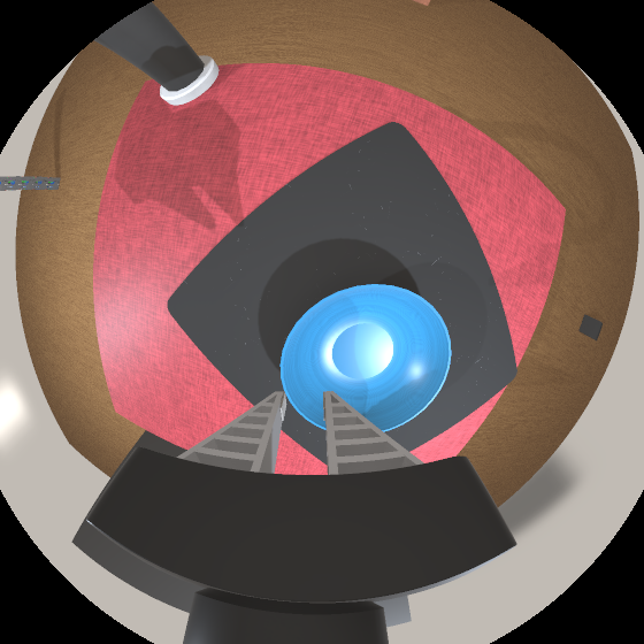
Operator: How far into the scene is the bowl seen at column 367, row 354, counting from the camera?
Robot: The bowl seen at column 367, row 354 sits 0.276 metres from the camera.
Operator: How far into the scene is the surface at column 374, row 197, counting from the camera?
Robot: The surface at column 374, row 197 sits 0.218 metres from the camera.
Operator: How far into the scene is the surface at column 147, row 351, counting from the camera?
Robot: The surface at column 147, row 351 sits 0.287 metres from the camera.
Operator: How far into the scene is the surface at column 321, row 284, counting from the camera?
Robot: The surface at column 321, row 284 sits 0.252 metres from the camera.
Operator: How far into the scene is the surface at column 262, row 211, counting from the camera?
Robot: The surface at column 262, row 211 sits 0.224 metres from the camera.
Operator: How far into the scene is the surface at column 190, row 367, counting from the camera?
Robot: The surface at column 190, row 367 sits 0.293 metres from the camera.
